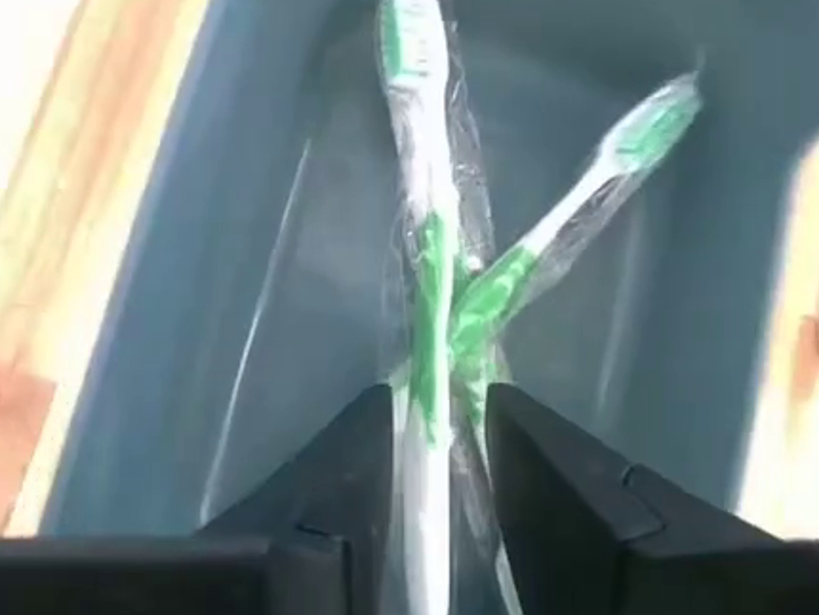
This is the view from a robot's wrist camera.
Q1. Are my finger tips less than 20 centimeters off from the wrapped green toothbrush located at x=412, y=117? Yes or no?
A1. yes

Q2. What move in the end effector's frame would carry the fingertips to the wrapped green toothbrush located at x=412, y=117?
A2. left: 0.5 centimeters, up: 4.3 centimeters and forward: 7.4 centimeters

